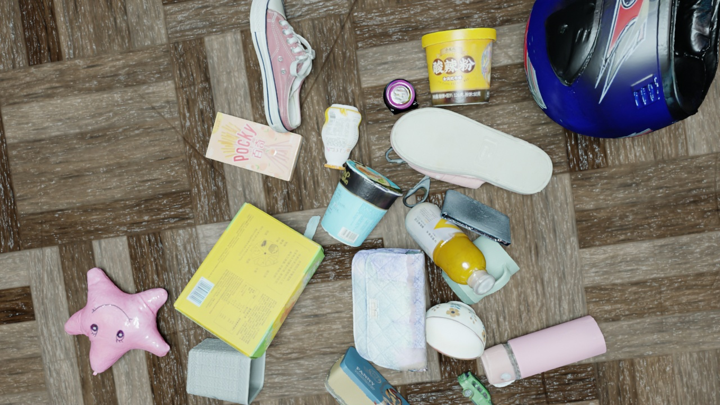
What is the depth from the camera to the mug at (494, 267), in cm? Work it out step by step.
Edges: (455, 294), (502, 247)
Physical size across the view ≈ 10.9 cm
Size in pixels = √((502 − 455)² + (294 − 247)²) = 66 px
Focal length ≈ 520 px
Distance = focal length × physical size ÷ size in pixels = 520 × 10.9 ÷ 66 = 85.9 cm
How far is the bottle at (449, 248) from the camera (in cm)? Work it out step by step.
Edges: (410, 208), (491, 289)
Physical size across the view ≈ 18.3 cm
Size in pixels = √((491 − 410)² + (289 − 208)²) = 115 px
Distance = focal length × physical size ÷ size in pixels = 520 × 18.3 ÷ 115 = 82.7 cm
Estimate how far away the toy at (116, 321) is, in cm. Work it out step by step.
Edges: (96, 267), (96, 375)
Physical size across the view ≈ 19.1 cm
Size in pixels = 375 − 267 = 108 px
Distance = focal length × physical size ÷ size in pixels = 520 × 19.1 ÷ 108 = 92.0 cm
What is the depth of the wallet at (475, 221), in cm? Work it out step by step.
Edges: (442, 202), (510, 234)
Physical size across the view ≈ 12.4 cm
Size in pixels = √((510 − 442)² + (234 − 202)²) = 75 px
Distance = focal length × physical size ÷ size in pixels = 520 × 12.4 ÷ 75 = 86.0 cm
